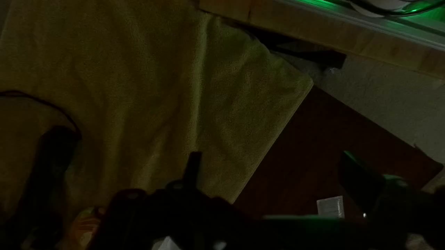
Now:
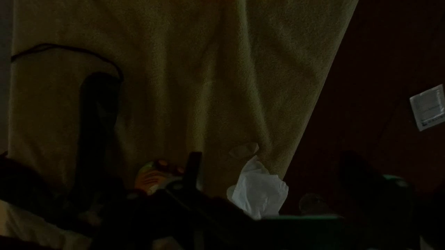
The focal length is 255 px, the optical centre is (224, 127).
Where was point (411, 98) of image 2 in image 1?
[317, 201]
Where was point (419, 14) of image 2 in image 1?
[333, 141]
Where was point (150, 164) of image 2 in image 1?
[90, 209]
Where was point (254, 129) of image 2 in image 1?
hidden
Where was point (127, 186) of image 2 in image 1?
[65, 224]
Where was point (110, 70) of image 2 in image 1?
[72, 127]
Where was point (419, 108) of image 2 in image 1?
[323, 209]
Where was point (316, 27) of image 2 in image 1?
[252, 133]
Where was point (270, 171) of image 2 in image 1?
hidden
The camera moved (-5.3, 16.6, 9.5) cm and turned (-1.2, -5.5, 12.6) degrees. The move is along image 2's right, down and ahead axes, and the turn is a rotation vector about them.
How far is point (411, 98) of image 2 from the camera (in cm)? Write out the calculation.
Match in image 1: (317, 201)
Lens distortion: small
With the camera's turn undone = (317, 201) rotated by (1.2, 5.5, -12.6) degrees = (359, 173)
Shift in y = 173 - 98 = 75 px
Pixels from centre = 173 - 127 = 46 px
Depth = (focal length * move down - pixels from centre * move ahead) / shift = (255 * 16.6 - 46 * 9.5) / 75 = (4233 - 437) / 75 = 3796 / 75 = 50.6 cm
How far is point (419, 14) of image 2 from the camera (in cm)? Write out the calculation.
Match in image 1: (333, 141)
Lens distortion: small
With the camera's turn undone = (333, 141) rotated by (1.2, 5.5, -12.6) degrees = (363, 108)
Shift in y = 108 - 14 = 94 px
Pixels from centre = 108 - 127 = -19 px
Depth = (focal length * move down - pixels from centre * move ahead) / shift = (255 * 16.6 - (-19) * 9.5) / 94 = (4233 - (-180.5)) / 94 = 4413.5 / 94 = 47.0 cm
